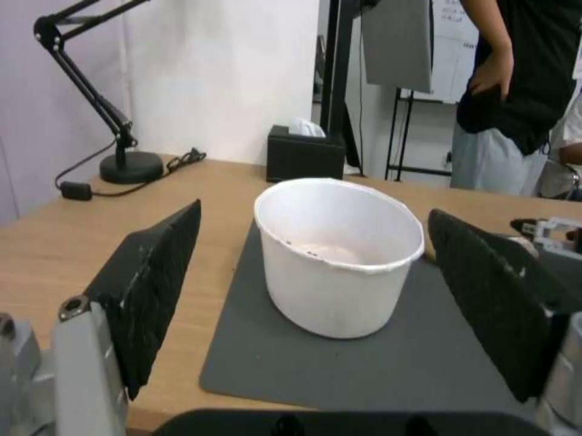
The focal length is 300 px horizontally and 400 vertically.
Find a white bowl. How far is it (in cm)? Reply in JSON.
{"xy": [342, 243], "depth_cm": 50.0}
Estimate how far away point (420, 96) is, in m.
2.582
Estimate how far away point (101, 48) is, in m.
0.768
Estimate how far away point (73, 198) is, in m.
0.588
